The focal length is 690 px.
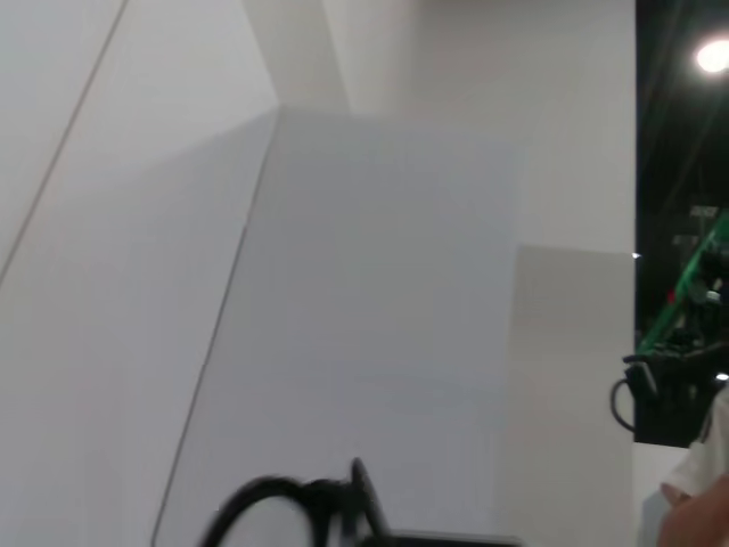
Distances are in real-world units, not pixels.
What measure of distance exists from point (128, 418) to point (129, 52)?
37.7 centimetres

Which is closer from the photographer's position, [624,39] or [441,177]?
[441,177]

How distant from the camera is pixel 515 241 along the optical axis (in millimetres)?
1007

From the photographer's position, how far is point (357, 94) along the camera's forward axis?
6.108 feet

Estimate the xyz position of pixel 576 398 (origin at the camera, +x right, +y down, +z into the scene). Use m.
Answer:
(0.598, 0.331, 1.898)

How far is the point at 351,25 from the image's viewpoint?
5.660 feet

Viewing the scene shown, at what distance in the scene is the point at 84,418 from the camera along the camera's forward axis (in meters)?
0.663

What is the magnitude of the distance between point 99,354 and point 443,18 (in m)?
2.237

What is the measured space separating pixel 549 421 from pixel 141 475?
4.400 feet

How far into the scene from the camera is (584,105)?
2.366 metres

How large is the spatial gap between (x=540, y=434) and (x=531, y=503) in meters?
0.180

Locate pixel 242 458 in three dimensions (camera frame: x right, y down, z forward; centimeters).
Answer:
(-14.2, 22.5, 85.9)

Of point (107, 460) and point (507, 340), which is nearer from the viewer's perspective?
point (107, 460)

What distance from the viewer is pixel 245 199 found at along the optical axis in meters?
1.020

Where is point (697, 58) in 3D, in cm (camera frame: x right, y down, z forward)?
(200.2, -128.3, 411.8)

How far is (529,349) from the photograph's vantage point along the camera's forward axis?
1969mm

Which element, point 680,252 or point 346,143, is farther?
point 680,252

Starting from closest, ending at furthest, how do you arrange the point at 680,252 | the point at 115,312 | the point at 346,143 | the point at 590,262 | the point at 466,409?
the point at 115,312, the point at 466,409, the point at 346,143, the point at 590,262, the point at 680,252

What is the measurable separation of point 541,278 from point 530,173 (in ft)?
1.254

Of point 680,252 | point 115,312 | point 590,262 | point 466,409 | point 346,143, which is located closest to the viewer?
point 115,312

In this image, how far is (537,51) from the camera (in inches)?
97.95

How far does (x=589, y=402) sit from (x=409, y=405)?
116.5 centimetres

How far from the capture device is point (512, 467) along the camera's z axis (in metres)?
1.823
